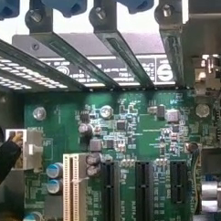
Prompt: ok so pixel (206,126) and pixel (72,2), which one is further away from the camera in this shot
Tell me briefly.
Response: My answer is pixel (206,126).

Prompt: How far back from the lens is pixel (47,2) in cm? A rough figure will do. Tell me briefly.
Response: The camera is 11cm from pixel (47,2).

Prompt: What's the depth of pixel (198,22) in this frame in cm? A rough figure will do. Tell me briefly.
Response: Maybe 11cm.

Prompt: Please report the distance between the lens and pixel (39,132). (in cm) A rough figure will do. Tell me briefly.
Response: It's about 23cm away.

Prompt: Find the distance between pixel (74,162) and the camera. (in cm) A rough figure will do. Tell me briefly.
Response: 21cm from the camera.

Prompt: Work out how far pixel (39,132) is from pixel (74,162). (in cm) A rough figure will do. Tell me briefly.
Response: Around 3cm.

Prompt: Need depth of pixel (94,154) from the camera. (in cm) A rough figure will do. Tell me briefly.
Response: Close to 22cm.

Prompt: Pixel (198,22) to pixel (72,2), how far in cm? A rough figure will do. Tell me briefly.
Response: I'd say 4cm.

